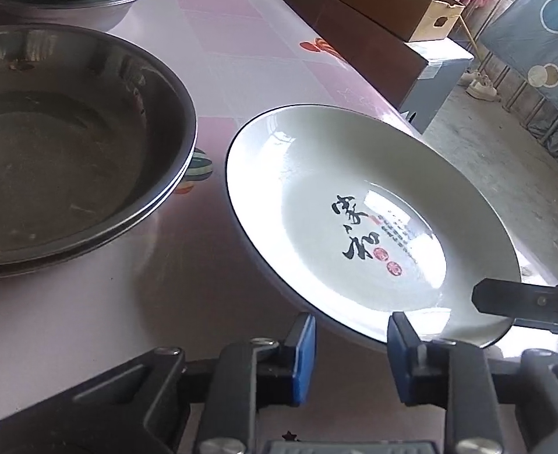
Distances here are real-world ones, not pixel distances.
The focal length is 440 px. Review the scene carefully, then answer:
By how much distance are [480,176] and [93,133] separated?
59.62 inches

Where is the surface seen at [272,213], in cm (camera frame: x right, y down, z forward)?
(-0.3, -0.7, 22.1)

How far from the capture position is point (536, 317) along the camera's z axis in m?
0.177

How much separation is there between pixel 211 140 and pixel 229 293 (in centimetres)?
11.7

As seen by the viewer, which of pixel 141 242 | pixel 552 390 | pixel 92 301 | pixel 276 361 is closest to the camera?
pixel 552 390

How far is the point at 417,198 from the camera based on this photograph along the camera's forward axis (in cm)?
27.1

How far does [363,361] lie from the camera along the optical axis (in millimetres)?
199

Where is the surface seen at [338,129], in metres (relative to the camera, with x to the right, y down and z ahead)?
(0.037, -0.062, 0.269)

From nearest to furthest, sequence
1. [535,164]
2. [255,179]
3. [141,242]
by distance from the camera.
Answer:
[141,242] → [255,179] → [535,164]

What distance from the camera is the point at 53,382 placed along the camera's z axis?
14.3 cm

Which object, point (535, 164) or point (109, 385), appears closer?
point (109, 385)

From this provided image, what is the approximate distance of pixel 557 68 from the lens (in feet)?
6.053

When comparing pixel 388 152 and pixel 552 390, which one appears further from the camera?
pixel 388 152

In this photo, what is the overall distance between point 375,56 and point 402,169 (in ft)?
2.508

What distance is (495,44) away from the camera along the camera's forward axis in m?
2.134

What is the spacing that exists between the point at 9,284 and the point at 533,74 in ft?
8.184

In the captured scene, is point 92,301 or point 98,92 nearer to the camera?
point 92,301

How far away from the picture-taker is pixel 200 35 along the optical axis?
37.6 cm

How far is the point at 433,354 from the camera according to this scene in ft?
0.326

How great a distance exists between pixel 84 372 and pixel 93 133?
0.455 ft

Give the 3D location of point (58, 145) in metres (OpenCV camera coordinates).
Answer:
(-0.126, -0.044, 0.220)

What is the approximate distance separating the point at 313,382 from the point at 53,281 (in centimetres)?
12.3

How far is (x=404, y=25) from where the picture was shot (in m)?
0.877
